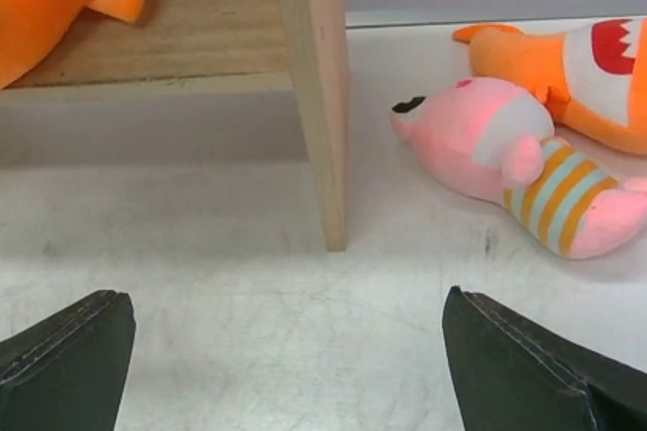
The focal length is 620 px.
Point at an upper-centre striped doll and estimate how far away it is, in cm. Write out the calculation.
Pixel: (484, 137)
Edge pixels: (426, 97), (632, 236)
Size in the image = √((632 − 426)² + (236 − 97)²) = 249 px
Actual size ≈ 18.0 cm
Depth = focal length × actual size / size in the image = 620 × 18.0 / 249 = 44.8 cm
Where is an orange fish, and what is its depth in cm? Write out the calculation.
Pixel: (641, 85)
Edge pixels: (617, 19), (622, 149)
Size in the image = √((622 − 617)² + (149 − 19)²) = 130 px
Actual size ≈ 10.0 cm
Depth = focal length × actual size / size in the image = 620 × 10.0 / 130 = 47.7 cm
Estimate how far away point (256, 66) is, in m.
0.340
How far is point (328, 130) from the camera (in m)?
0.374
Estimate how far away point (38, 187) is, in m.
0.597
